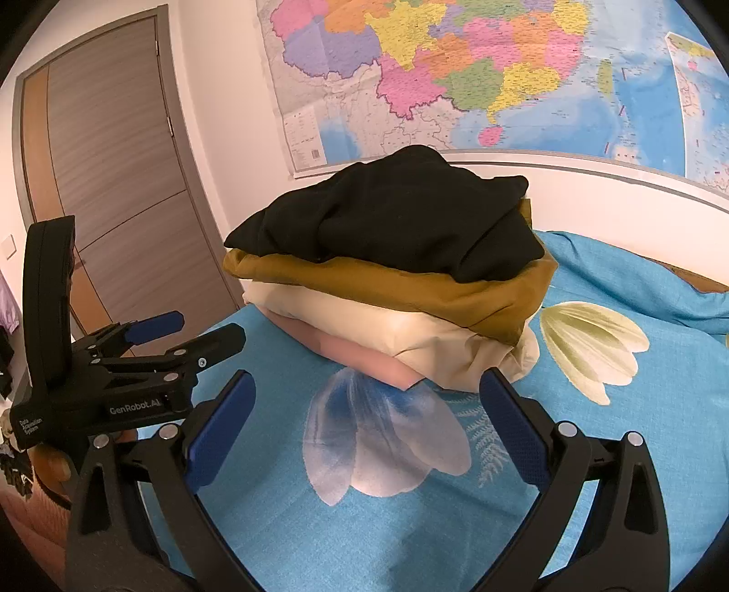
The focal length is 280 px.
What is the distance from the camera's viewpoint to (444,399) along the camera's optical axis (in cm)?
21.8

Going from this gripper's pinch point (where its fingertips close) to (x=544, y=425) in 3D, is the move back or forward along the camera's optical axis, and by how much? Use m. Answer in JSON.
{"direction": "back", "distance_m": 0.064}

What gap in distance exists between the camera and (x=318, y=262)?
265 millimetres

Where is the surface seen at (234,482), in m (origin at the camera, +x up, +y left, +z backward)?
(-0.157, 0.110, -0.176)

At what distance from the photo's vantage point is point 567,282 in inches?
11.91

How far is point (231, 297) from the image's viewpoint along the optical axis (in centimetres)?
136.2

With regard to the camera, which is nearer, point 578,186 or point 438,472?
point 438,472

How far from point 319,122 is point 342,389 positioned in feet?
1.722

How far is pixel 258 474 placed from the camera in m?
0.184

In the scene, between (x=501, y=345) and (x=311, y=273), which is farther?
(x=311, y=273)

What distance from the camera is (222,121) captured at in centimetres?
79.5

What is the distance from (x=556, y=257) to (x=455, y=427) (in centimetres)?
26.8

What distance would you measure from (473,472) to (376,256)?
180 mm

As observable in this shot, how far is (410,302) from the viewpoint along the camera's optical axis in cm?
20.9

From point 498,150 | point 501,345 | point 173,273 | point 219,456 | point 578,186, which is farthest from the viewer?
point 173,273

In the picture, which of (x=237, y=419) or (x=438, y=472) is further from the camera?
(x=438, y=472)

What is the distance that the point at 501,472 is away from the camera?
148 mm

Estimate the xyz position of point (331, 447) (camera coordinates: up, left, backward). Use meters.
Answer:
(-0.123, 0.029, -0.201)

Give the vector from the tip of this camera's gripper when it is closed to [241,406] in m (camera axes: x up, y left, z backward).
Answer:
(-0.004, 0.047, 0.040)

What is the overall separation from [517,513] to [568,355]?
0.158 metres

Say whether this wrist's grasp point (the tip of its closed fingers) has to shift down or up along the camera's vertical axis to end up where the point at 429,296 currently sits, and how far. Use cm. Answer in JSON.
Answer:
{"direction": "up", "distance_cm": 3.5}

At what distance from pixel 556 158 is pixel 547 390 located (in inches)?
10.76

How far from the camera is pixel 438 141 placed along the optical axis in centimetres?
36.8

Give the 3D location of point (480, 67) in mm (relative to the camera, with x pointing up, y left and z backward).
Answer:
(296, -148, -253)

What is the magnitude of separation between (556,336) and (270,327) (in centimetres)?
34.7

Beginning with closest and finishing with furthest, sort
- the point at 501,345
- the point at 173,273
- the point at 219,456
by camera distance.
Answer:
the point at 219,456, the point at 501,345, the point at 173,273

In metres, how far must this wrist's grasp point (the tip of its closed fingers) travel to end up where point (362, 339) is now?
0.110
